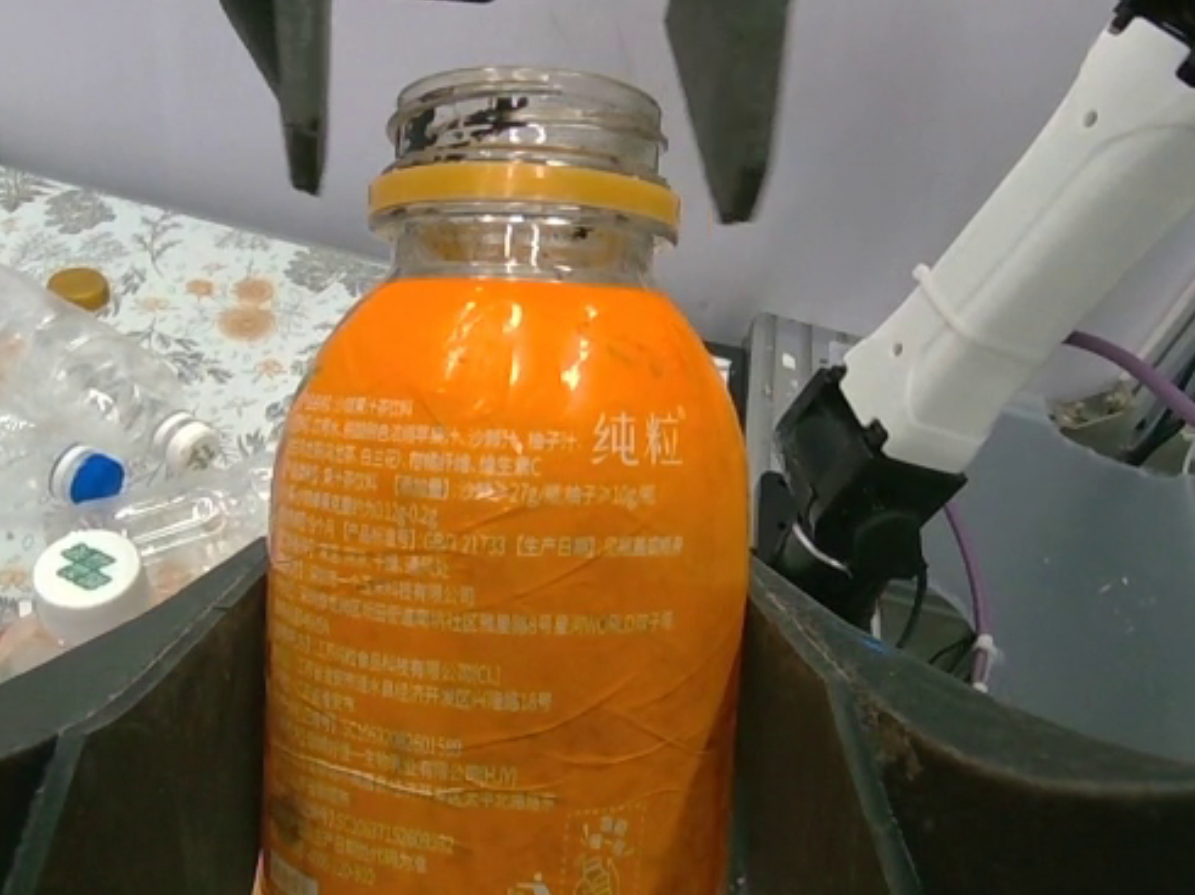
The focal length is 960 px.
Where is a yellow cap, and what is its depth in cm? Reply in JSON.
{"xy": [79, 286], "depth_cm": 66.9}
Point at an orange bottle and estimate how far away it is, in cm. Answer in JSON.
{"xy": [513, 493], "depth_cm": 9.9}
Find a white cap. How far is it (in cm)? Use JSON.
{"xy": [89, 574], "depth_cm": 26.6}
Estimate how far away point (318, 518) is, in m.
0.11
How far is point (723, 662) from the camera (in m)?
0.11
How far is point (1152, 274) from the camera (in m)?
0.68
